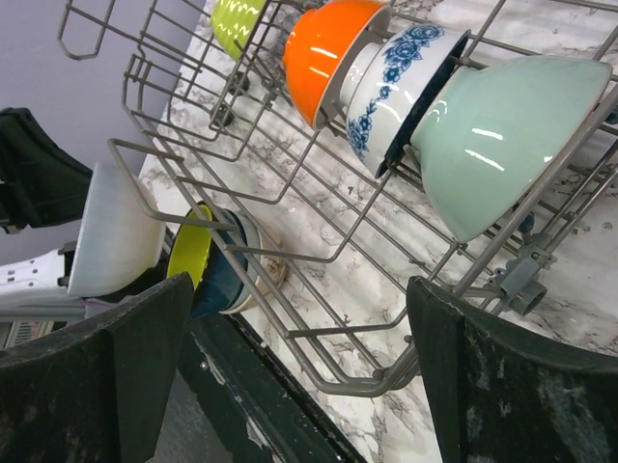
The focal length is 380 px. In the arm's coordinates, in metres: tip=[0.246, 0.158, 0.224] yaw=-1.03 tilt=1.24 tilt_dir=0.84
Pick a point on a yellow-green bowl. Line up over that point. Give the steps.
Yellow-green bowl: pixel (235, 16)
Where the gripper would land: (477, 308)
Gap right in the image ≈ -0.188 m
Gap up in the image ≈ 0.330 m
Image right, in the arm's axes = (cos(yaw), sin(yaw)) = (cos(-1.03), sin(-1.03)) = (0.515, -0.857)
Image up, in the arm's axes = (-sin(yaw), cos(yaw)) = (0.857, 0.515)
Move = gap right × image right + gap up × image up = -0.188 × (0.515, -0.857) + 0.330 × (0.857, 0.515) = (0.186, 0.331) m
Goal = tip + move = (0.246, 0.158) + (0.186, 0.331) = (0.432, 0.489) m
Distance to move = √(0.186² + 0.331²) = 0.380 m
Lined up before the move (within 0.02 m)? 0.380 ≥ 0.02, so no
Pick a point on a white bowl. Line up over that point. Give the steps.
White bowl: pixel (393, 81)
Where the gripper would land: (477, 308)
Gap right in the image ≈ 0.010 m, ignoring height (the point only appears left of the landing spot because of the viewpoint)
Gap up in the image ≈ 0.131 m
Image right, in the arm's axes = (cos(yaw), sin(yaw)) = (cos(-1.03), sin(-1.03)) = (0.515, -0.857)
Image up, in the arm's axes = (-sin(yaw), cos(yaw)) = (0.857, 0.515)
Move = gap right × image right + gap up × image up = 0.010 × (0.515, -0.857) + 0.131 × (0.857, 0.515) = (0.117, 0.059) m
Goal = tip + move = (0.246, 0.158) + (0.117, 0.059) = (0.363, 0.217) m
Distance to move = √(0.117² + 0.059²) = 0.131 m
Lined up before the move (within 0.02 m)? 0.131 ≥ 0.02, so no
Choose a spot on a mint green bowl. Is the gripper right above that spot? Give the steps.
Mint green bowl: pixel (492, 130)
Where the gripper would land: (477, 308)
Gap right in the image ≈ 0.061 m
Gap up in the image ≈ 0.076 m
Image right, in the arm's axes = (cos(yaw), sin(yaw)) = (cos(-1.03), sin(-1.03)) = (0.515, -0.857)
Image up, in the arm's axes = (-sin(yaw), cos(yaw)) = (0.857, 0.515)
Move = gap right × image right + gap up × image up = 0.061 × (0.515, -0.857) + 0.076 × (0.857, 0.515) = (0.097, -0.013) m
Goal = tip + move = (0.246, 0.158) + (0.097, -0.013) = (0.343, 0.145) m
Distance to move = √(0.097² + (-0.013)²) = 0.098 m
Lined up (within 0.02 m)? 0.098 ≥ 0.02, so no
